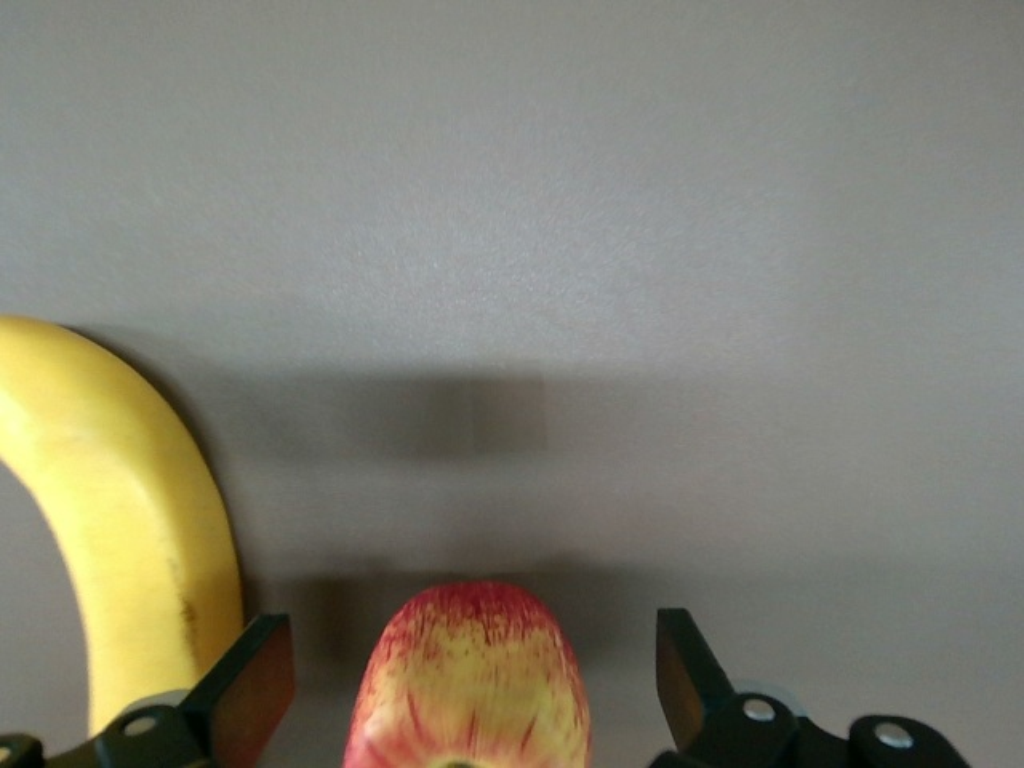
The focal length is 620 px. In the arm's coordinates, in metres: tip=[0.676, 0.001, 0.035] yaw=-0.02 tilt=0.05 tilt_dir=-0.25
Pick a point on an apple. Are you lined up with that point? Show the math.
Apple: pixel (468, 690)
Spot straight below the gripper: (479, 589)
Error right in the image: about -0.003 m
Error up in the image: about -0.013 m
Image right, in the arm's axes = (cos(yaw), sin(yaw)) = (cos(-0.02), sin(-0.02)) = (1.000, -0.020)
Image up, in the arm's axes = (-sin(yaw), cos(yaw)) = (0.020, 1.000)
Move = error right * image right + error up * image up = -0.003 * (1.000, -0.020) + (-0.013) * (0.020, 1.000) = (-0.003, -0.013) m
Target = tip + move = (0.676, 0.001) + (-0.003, -0.013) = (0.673, -0.012) m
Length of the move = sqrt((-0.003)^2 + (-0.013)^2) = 0.013 m
Lined up (within 0.02 m)? 0.013 < 0.02, so yes
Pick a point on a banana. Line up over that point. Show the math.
Banana: pixel (130, 512)
Spot straight below the gripper: (479, 589)
Error right in the image: about -0.095 m
Error up in the image: about 0.030 m
Image right, in the arm's axes = (cos(yaw), sin(yaw)) = (cos(-0.02), sin(-0.02)) = (1.000, -0.020)
Image up, in the arm's axes = (-sin(yaw), cos(yaw)) = (0.020, 1.000)
Move = error right * image right + error up * image up = -0.095 * (1.000, -0.020) + 0.030 * (0.020, 1.000) = (-0.094, 0.032) m
Target = tip + move = (0.676, 0.001) + (-0.094, 0.032) = (0.582, 0.033) m
Length of the move = sqrt((-0.094)^2 + 0.032^2) = 0.099 m
Lined up before the move (within 0.02 m)? 0.099 >= 0.02, so no
